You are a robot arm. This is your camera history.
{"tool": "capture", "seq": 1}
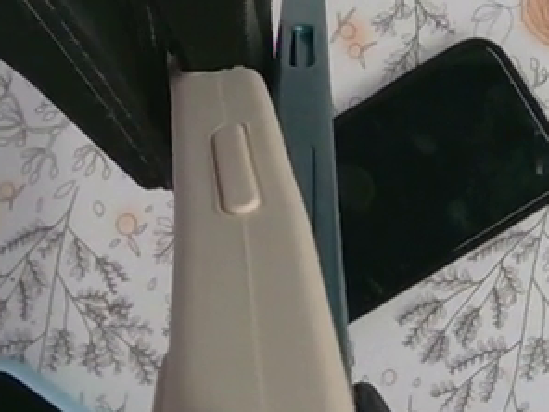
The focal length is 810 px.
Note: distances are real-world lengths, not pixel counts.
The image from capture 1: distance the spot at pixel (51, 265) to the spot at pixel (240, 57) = 27 centimeters
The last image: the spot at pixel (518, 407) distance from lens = 35 centimeters
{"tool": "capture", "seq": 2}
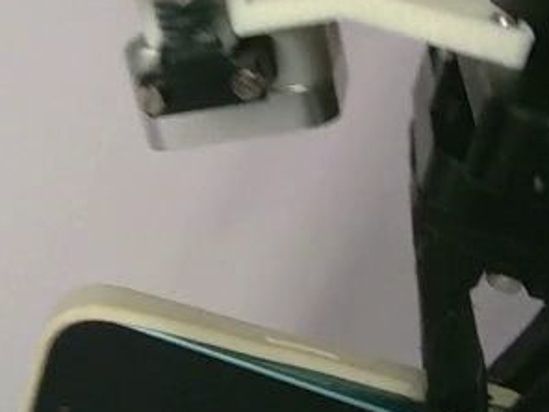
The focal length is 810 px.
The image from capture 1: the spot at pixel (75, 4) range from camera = 9 centimeters
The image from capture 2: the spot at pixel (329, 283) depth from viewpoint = 51 centimeters
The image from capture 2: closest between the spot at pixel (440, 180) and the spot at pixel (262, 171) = the spot at pixel (440, 180)
